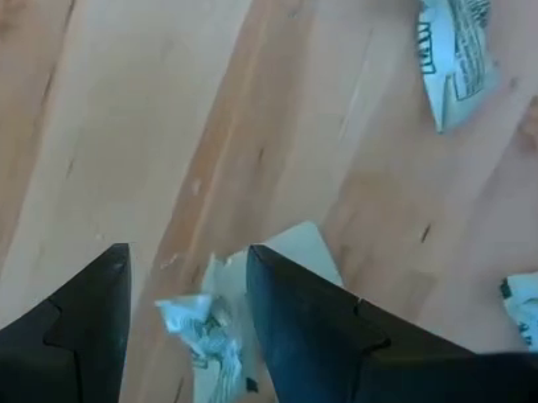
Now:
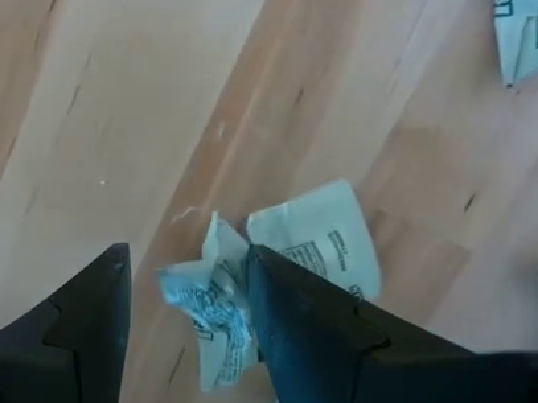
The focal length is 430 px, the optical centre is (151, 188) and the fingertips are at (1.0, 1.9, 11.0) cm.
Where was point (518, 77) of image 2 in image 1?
[447, 125]
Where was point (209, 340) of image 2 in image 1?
[203, 368]
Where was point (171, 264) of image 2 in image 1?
[171, 297]
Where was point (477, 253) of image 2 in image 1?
[442, 278]
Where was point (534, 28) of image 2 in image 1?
[453, 85]
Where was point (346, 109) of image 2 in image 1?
[303, 161]
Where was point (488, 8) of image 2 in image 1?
[416, 67]
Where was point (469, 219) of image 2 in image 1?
[429, 250]
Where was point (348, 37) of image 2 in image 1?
[297, 102]
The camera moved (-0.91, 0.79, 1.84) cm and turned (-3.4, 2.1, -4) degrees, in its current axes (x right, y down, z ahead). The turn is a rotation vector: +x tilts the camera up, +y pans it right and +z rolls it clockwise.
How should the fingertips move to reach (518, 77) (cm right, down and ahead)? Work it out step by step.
Same point in image 1: (447, 125)
Lens distortion: small
With the camera's turn undone = (447, 125) rotated by (3.4, -2.1, 4) degrees = (431, 121)
Disparity in x = 431 - 518 = -87 px
Pixels from centre = 431 - 151 = 280 px
Depth = (focal length * move right - pixels from centre * move ahead) / disparity = (430 * (-0.91) - 280 * 1.84) / (-87) = (-391.3 - 515.2) / (-87) = -906.5 / (-87) = 10.4 cm
Right of the camera = (x - centre x) * depth / focal length = (518 - 151) * 10.4 / 430 = 8.9 cm
Down from the camera = (y - centre y) * depth / focal length = (77 - 188) * 10.4 / 430 = -2.7 cm
Offset = (right, down, depth) - fingertips = (8.9, -2.7, 10.4) - (1.0, 1.9, 11.0) = (7.9, -4.6, -0.6) cm
Would the fingertips close on that exact spot? no
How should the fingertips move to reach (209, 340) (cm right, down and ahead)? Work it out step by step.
Same point in image 1: (203, 368)
Lens distortion: small
With the camera's turn undone = (203, 368) rotated by (3.4, -2.1, 4) degrees = (175, 341)
Disparity in x = 175 - 209 = -34 px
Pixels from centre = 175 - 151 = 24 px
Depth = (focal length * move right - pixels from centre * move ahead) / disparity = (430 * (-0.91) - 24 * 1.84) / (-34) = (-391.3 - 44.16) / (-34) = -435.46 / (-34) = 12.8 cm
Right of the camera = (x - centre x) * depth / focal length = (209 - 151) * 12.8 / 430 = 1.7 cm
Down from the camera = (y - centre y) * depth / focal length = (340 - 188) * 12.8 / 430 = 4.5 cm
Offset = (right, down, depth) - fingertips = (1.7, 4.5, 12.8) - (1.0, 1.9, 11.0) = (0.7, 2.6, 1.8) cm
Would the fingertips close on that exact spot? no
